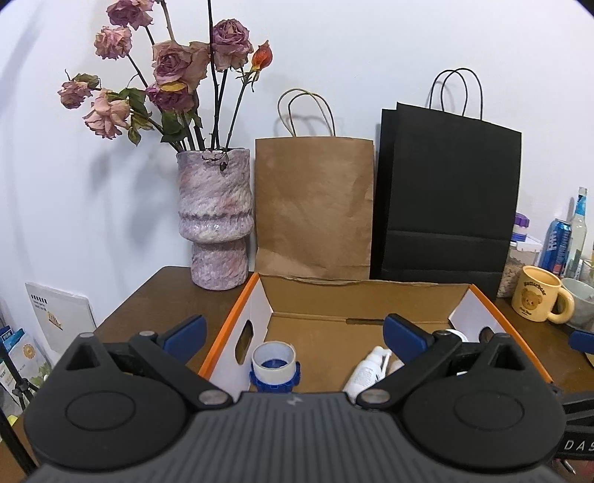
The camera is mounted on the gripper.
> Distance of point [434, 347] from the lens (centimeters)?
8.3 cm
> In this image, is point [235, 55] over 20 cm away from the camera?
Yes
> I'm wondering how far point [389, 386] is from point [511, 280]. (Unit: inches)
21.8 in
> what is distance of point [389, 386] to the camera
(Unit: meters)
0.063 m
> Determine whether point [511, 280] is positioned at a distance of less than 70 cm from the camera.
Yes
